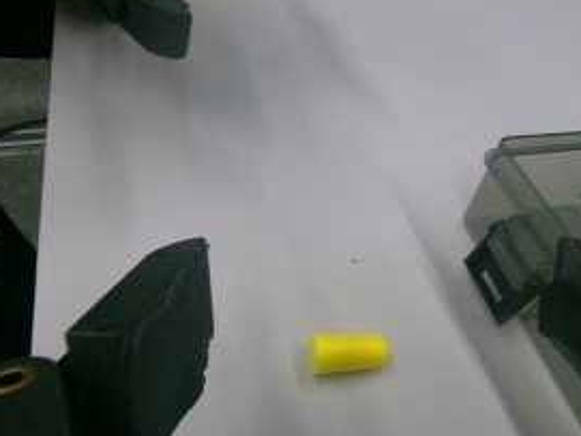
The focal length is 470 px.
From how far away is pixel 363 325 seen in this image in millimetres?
156

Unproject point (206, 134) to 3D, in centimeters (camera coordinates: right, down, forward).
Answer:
(-3.7, -3.7, 21.5)

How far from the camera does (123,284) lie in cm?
7.6

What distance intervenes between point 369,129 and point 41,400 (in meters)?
0.192

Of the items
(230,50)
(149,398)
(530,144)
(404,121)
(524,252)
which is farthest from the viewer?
(230,50)

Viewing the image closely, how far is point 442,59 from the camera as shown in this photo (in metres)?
0.275

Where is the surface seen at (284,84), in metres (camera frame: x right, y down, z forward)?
(-0.003, -0.068, 0.244)

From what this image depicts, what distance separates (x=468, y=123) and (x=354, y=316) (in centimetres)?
13.4

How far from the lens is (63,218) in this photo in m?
0.179

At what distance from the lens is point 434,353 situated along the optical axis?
0.496 ft

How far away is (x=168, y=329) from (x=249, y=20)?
0.819ft

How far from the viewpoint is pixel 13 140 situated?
1224 mm

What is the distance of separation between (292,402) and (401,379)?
36 mm

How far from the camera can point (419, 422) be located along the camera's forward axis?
5.35 inches

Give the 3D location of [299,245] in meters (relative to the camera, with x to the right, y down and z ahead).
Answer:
(0.004, 0.011, 0.177)

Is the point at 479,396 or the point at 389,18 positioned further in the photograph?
the point at 389,18

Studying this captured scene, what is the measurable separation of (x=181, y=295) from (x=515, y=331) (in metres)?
0.130

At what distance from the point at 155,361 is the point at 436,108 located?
0.213 metres

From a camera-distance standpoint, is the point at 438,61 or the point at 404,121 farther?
the point at 438,61

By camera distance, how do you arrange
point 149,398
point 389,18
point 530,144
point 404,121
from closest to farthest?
point 149,398 < point 530,144 < point 404,121 < point 389,18

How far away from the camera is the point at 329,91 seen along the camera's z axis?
24.4 centimetres

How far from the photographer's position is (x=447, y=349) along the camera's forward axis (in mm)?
152

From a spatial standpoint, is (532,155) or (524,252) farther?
(532,155)
